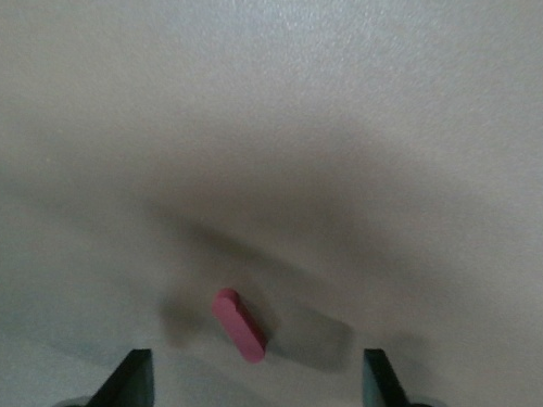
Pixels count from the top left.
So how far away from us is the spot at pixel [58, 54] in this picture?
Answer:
I'd estimate 132 millimeters.
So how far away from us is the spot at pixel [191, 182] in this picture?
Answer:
I'd estimate 141 millimeters.
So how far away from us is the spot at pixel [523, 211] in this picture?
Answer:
I'd estimate 139 millimeters.
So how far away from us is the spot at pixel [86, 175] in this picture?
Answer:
I'd estimate 142 millimeters.
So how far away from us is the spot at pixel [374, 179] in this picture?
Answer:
I'd estimate 139 millimeters.
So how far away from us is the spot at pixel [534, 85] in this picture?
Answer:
I'd estimate 129 millimeters.
